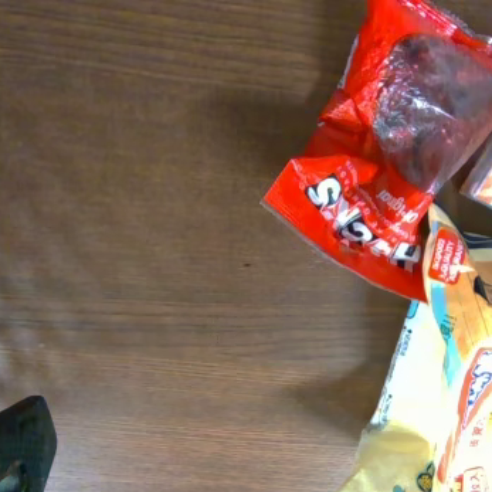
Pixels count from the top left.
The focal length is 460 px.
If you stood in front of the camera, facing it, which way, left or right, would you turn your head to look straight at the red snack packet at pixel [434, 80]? left
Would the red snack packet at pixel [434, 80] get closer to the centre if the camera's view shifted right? yes
